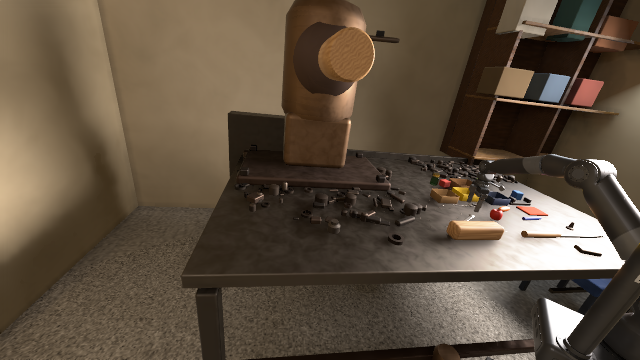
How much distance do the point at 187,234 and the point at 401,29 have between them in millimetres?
2738

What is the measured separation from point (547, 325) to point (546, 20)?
230.3cm

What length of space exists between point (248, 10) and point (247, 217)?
6.089 feet

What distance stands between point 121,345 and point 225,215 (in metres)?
1.026

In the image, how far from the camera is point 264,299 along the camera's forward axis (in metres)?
1.721

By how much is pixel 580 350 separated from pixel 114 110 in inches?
123.31

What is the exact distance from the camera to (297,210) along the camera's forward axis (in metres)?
1.230

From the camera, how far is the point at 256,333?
1494 millimetres

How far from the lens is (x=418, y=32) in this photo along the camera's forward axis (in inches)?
90.13

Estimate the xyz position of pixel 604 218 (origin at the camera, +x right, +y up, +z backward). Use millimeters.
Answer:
(913, -124, -786)

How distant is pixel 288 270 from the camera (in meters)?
0.851

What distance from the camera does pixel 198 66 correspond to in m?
2.159

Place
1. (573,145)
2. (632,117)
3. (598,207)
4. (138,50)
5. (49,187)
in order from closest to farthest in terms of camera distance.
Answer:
(598,207), (49,187), (138,50), (632,117), (573,145)

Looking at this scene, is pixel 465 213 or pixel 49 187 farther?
pixel 49 187

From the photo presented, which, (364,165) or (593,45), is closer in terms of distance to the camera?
(364,165)

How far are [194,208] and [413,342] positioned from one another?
7.790 feet

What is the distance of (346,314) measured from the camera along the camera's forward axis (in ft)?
5.530

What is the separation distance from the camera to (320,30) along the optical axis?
1.262 metres

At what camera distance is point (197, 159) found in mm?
2485

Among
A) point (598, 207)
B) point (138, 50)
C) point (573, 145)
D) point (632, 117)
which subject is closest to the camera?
point (598, 207)

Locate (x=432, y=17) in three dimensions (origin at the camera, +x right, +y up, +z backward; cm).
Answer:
(103.6, 149.6, -225.5)

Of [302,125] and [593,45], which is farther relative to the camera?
[593,45]

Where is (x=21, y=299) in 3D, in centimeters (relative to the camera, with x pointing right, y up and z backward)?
(-174.7, -69.9, -143.3)
